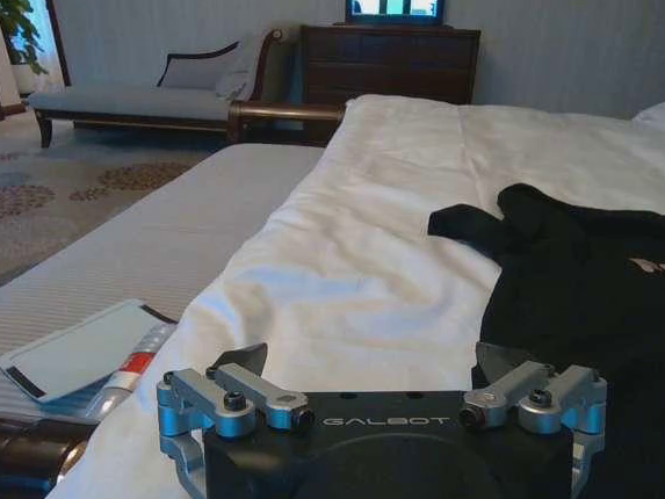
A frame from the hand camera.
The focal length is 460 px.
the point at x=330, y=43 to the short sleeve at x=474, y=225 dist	2.79 m
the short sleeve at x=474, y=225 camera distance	0.52 m
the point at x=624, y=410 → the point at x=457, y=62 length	2.95 m
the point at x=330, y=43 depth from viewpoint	2.98 m
